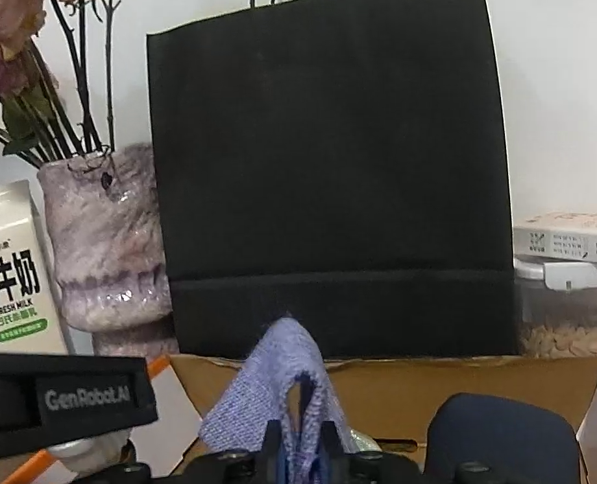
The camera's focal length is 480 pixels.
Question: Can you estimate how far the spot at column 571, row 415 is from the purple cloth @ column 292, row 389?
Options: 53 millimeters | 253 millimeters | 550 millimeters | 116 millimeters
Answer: 253 millimeters

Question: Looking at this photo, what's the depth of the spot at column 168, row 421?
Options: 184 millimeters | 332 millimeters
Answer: 332 millimeters

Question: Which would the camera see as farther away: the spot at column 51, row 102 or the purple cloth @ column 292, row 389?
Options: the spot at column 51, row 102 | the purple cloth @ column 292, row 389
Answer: the spot at column 51, row 102

